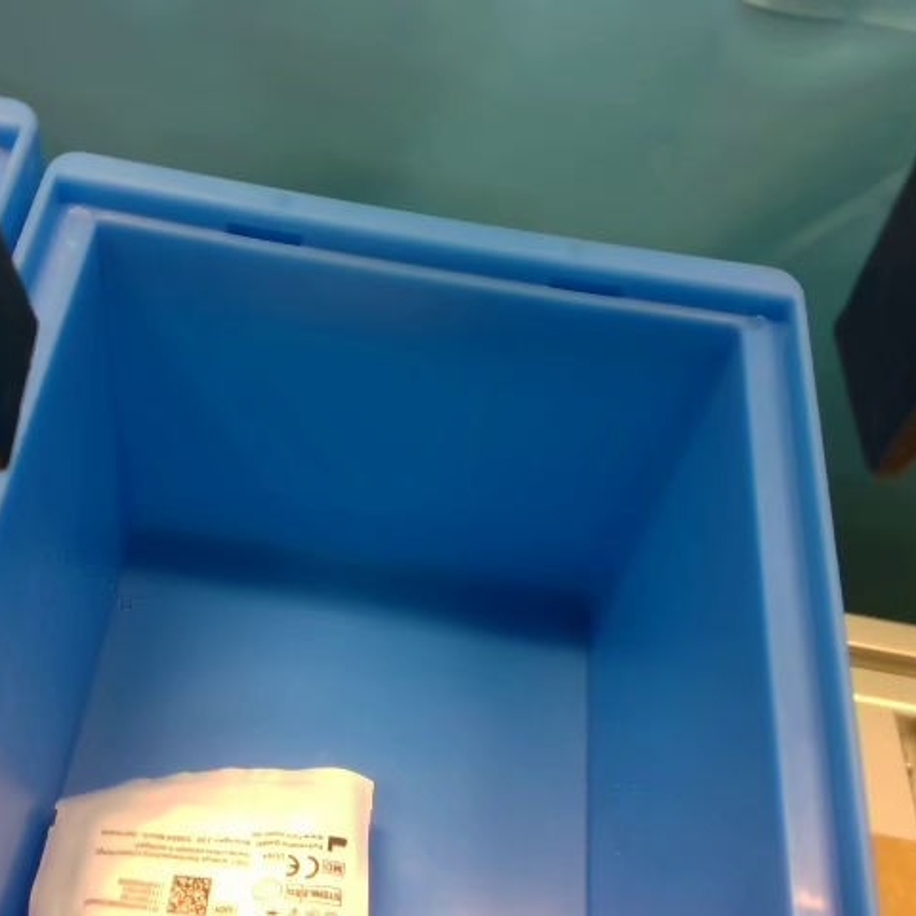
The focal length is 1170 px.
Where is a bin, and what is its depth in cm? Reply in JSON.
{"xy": [436, 506], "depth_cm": 30.0}
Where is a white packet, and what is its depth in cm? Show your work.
Pixel: (224, 840)
Opposite edges: (46, 842), (367, 842)
Span in the image = 367 - 46 = 321 px
Real span ≈ 7.1 cm
Depth = focal length × real span / span in the image = 1170 × 7.1 / 321 = 25.9 cm
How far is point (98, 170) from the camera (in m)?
0.226
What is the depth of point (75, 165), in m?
0.226
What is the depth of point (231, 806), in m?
0.271
